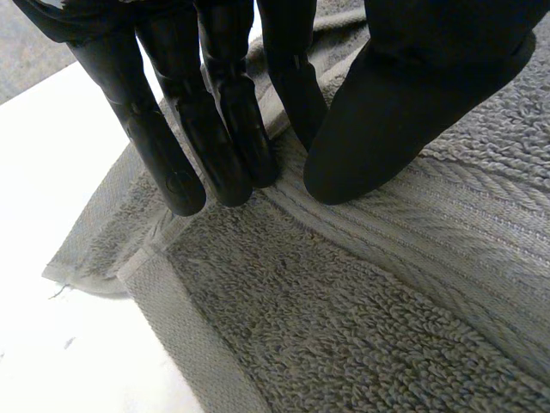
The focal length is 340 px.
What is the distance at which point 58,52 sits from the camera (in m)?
0.564

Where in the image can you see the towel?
(344, 328)

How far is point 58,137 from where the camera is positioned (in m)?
0.437

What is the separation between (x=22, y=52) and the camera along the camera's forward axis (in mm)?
542

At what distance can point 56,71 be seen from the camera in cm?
57.3

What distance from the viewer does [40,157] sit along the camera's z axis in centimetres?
41.7
